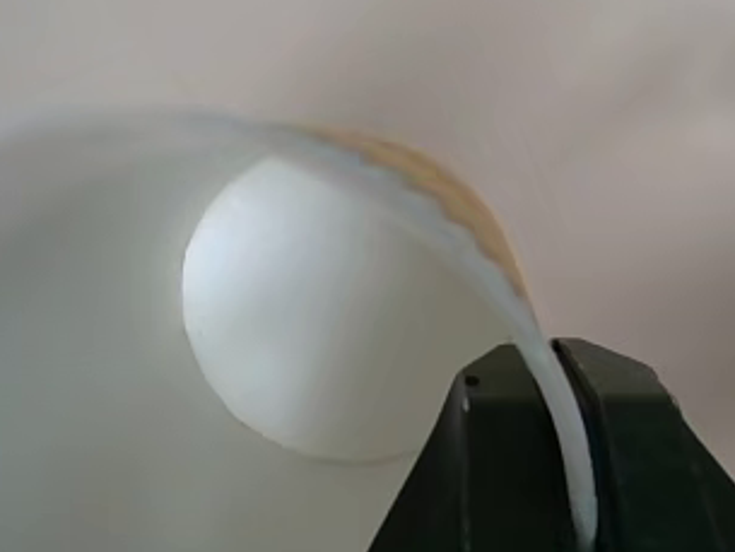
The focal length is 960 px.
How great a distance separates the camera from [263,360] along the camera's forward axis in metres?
0.155

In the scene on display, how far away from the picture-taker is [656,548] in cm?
6.1

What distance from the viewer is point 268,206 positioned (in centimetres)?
15.0

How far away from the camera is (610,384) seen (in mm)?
74

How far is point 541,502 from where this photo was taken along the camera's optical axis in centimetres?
6.4

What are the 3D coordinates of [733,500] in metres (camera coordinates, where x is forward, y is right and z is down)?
(0.064, 0.026, 0.016)

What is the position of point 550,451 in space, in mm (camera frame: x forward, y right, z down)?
(68, 13, 13)

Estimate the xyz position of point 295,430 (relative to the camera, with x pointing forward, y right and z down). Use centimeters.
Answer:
(15.8, -1.2, 2.6)

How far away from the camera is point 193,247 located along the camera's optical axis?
154mm

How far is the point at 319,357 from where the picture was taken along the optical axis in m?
0.152

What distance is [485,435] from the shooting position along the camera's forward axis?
70 millimetres

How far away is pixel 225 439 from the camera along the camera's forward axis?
0.156 m
